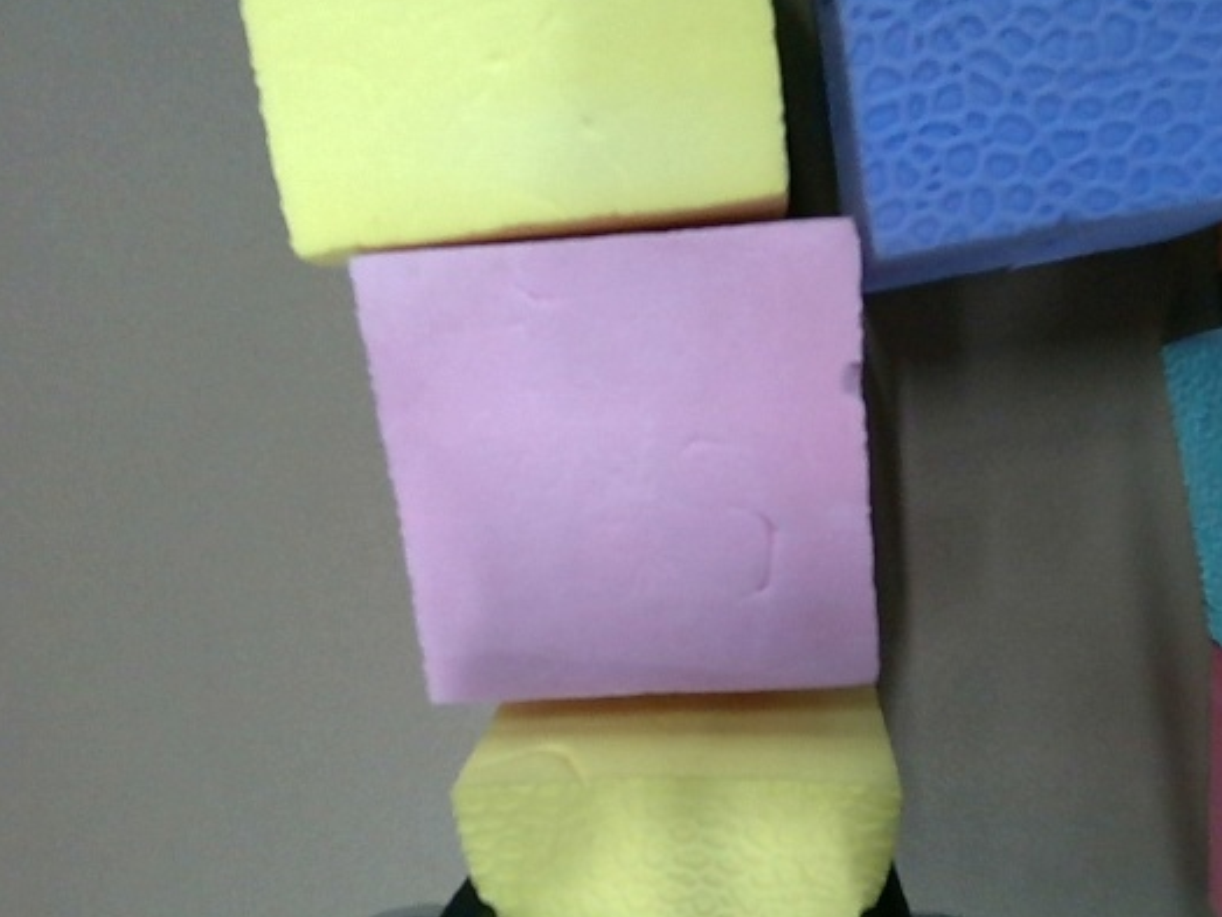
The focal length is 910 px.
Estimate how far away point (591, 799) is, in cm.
11.6
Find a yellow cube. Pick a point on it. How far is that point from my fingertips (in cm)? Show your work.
Where the fingertips would meet: at (692, 895), depth ~ 16.4 cm
Yellow cube: at (675, 915), depth ~ 12.0 cm
Ahead = object depth - fingertip depth = 12.0 - 16.4 = -4.4 cm
Right of the fingertips ~ 0.1 cm
Down from the fingertips ~ -1.4 cm
Straight-line distance = sqrt(ahead**2 + right**2 + down**2) = sqrt((-4.4)**2 + 0.1**2 + (-1.4)**2) = 4.6 cm
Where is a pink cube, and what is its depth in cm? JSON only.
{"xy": [623, 465], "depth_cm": 11.5}
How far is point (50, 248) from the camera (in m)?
0.170
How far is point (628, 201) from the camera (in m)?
0.109
